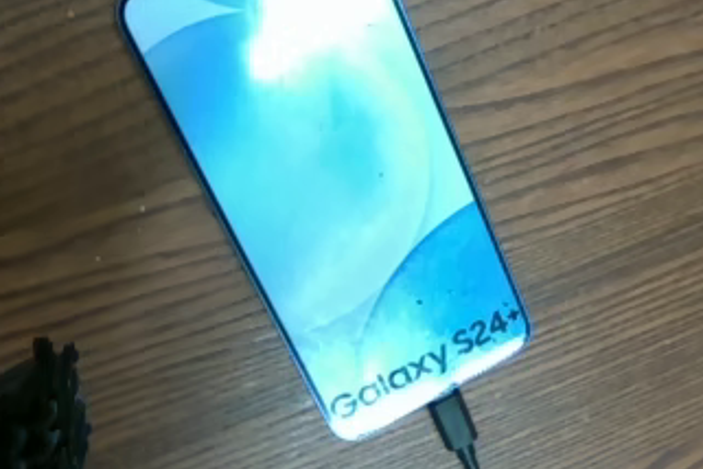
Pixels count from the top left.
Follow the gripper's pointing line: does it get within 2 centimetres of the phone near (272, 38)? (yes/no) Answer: no
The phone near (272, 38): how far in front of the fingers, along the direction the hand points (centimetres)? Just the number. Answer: 12.4
